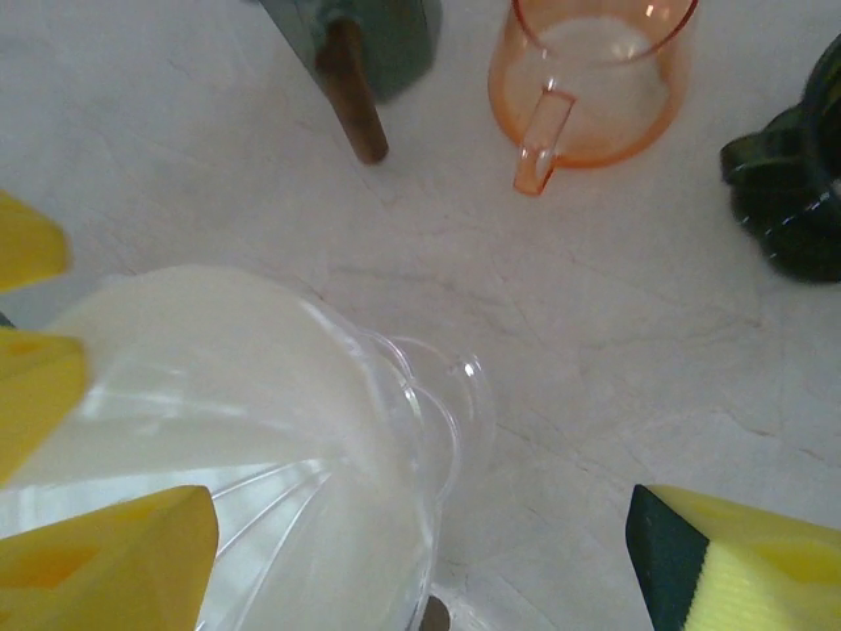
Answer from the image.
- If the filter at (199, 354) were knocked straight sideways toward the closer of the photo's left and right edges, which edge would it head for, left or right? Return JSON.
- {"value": "left"}
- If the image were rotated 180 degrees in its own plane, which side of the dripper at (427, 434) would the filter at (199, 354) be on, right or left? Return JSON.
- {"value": "right"}
